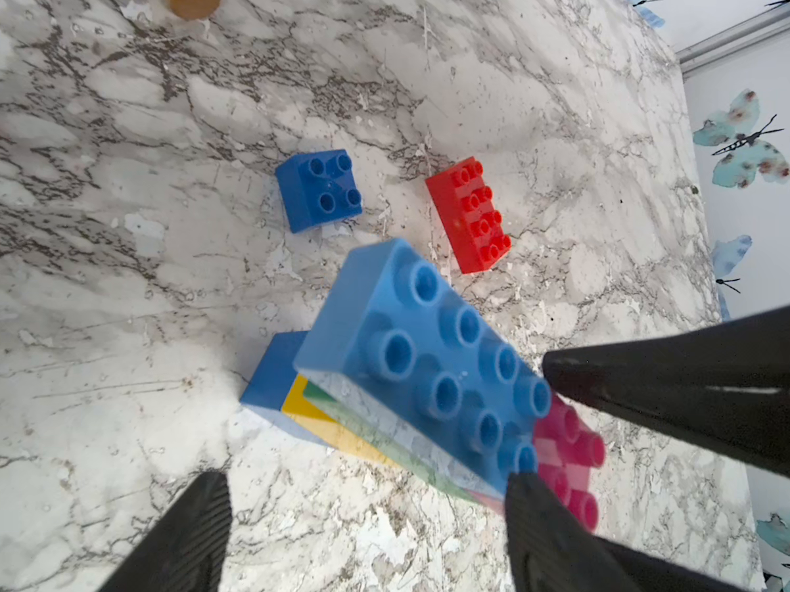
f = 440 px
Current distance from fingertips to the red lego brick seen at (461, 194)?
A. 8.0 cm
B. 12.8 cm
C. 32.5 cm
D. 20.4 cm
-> D. 20.4 cm
